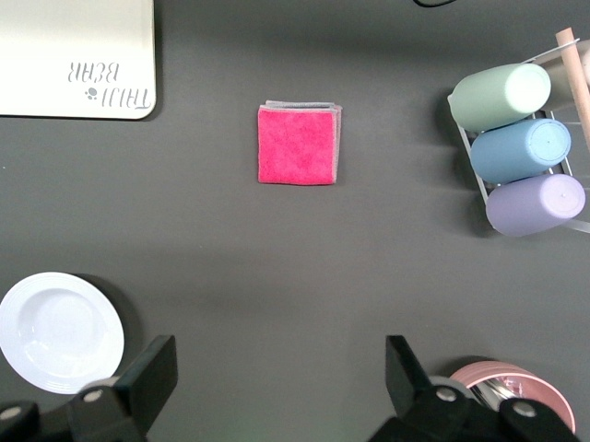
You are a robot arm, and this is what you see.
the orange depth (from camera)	not in the image
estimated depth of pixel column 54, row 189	59.4cm
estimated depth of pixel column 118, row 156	57.7cm
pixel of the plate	column 58, row 332
